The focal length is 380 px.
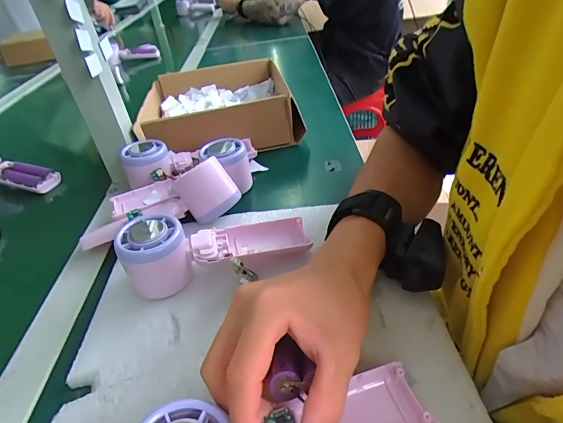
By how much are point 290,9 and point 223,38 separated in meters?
0.292

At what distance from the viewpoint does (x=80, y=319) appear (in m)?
0.333

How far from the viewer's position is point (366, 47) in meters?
1.346

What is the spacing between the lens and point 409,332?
274 mm

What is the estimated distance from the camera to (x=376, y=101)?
1.476 m

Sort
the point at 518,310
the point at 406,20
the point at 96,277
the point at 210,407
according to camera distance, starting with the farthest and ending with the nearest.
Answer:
the point at 406,20 → the point at 96,277 → the point at 518,310 → the point at 210,407

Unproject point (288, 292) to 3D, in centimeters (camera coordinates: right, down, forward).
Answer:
(0.4, 4.5, 21.1)

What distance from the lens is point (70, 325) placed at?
0.330 meters

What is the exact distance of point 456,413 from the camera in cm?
23.2

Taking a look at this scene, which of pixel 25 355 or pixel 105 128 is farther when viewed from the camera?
pixel 105 128

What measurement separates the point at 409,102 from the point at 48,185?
18.94 inches

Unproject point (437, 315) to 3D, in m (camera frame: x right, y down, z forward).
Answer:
(0.116, 0.078, 0.286)

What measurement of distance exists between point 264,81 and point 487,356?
1.754 feet

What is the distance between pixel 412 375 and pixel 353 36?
1.280 meters

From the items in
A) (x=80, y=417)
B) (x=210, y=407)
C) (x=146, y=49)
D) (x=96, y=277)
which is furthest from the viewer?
(x=146, y=49)

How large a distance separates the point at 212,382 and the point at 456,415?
148 mm

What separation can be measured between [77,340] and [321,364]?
217mm

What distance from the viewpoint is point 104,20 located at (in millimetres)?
1395

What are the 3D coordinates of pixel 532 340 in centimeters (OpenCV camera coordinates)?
(14.8, 7.6, 22.6)

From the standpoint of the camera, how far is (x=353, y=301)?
0.230 metres

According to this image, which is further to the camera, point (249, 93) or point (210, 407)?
point (249, 93)

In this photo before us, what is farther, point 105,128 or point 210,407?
point 105,128

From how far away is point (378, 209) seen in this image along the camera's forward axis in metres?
0.302
